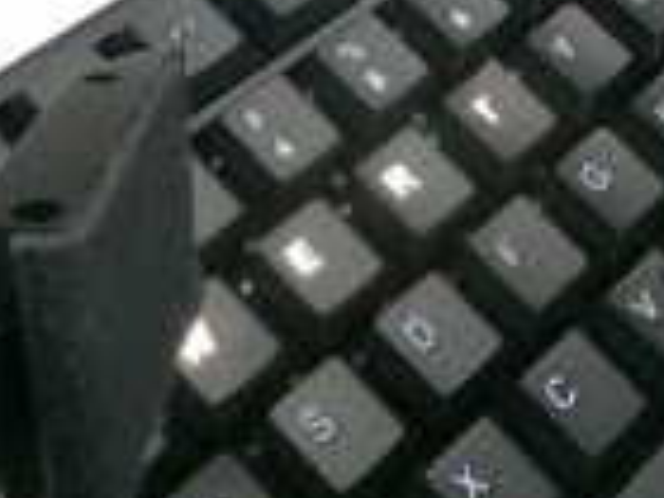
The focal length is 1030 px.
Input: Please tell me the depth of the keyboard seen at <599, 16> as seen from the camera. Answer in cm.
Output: 17.0
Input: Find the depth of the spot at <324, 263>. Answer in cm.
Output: 14.3
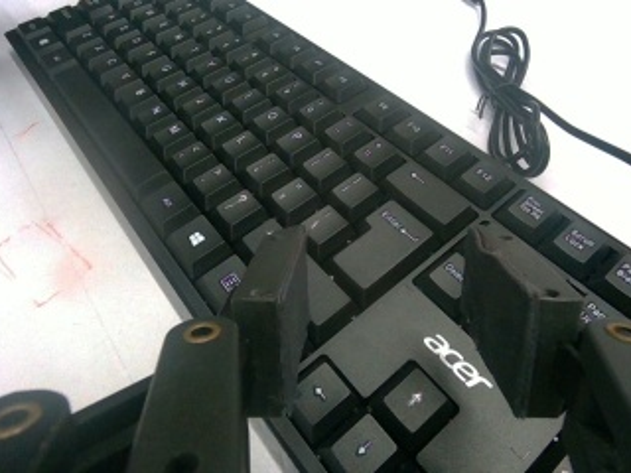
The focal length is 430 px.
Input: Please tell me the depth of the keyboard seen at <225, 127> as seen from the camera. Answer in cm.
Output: 19.4
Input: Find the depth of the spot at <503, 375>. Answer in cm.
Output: 7.9
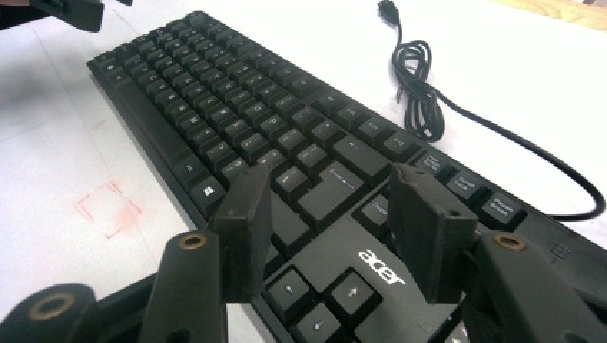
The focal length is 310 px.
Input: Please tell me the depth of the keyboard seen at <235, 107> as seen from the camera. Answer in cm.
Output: 21.7
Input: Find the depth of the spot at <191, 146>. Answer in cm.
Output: 20.3
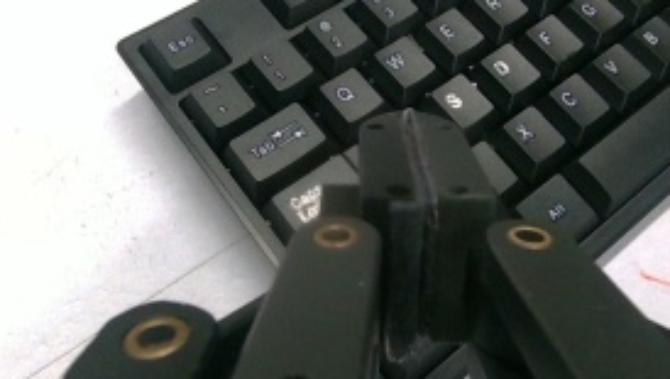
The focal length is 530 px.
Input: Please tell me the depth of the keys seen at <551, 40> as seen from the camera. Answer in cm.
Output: 15.4
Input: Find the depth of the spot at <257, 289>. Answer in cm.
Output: 14.1
